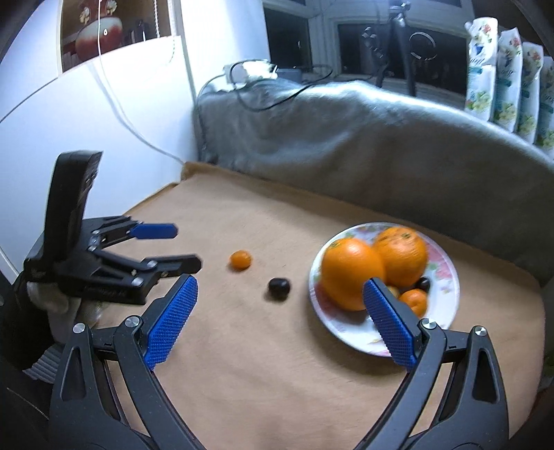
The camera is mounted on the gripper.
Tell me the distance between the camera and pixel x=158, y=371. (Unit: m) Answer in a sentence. By my estimate, pixel x=158, y=371 is 0.163 meters from the camera.
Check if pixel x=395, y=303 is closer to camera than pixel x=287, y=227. yes
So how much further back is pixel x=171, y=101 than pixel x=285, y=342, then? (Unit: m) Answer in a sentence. The camera's distance to pixel x=171, y=101 is greater than its distance to pixel x=285, y=342 by 0.215 meters.
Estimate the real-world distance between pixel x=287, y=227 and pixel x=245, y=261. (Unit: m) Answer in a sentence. The vector from pixel x=287, y=227 to pixel x=245, y=261 has a length of 0.091 meters.
